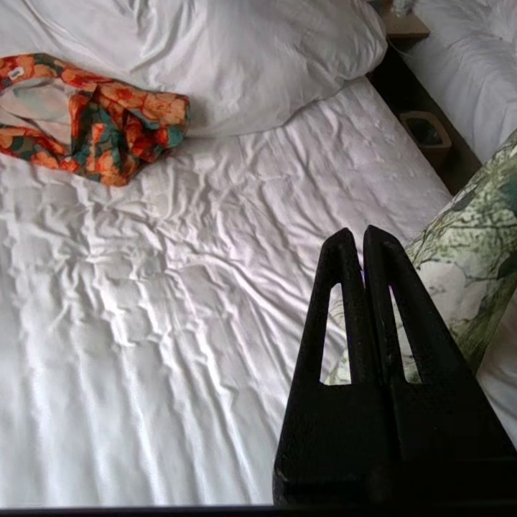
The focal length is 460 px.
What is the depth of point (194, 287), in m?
0.847
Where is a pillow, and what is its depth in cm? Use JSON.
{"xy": [258, 56], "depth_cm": 104.1}
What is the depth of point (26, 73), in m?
0.949
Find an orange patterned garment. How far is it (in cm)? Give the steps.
Position in the image: (73, 120)
Endpoints: (57, 169), (87, 72)
Apparent size = √((87 - 57)² + (169 - 72)²) = 102 px
Physical size ≈ 20.7 cm
Distance from the camera = focal length × physical size / apparent size = 460 × 20.7 / 102 = 93.4 cm
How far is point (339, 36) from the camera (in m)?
1.178
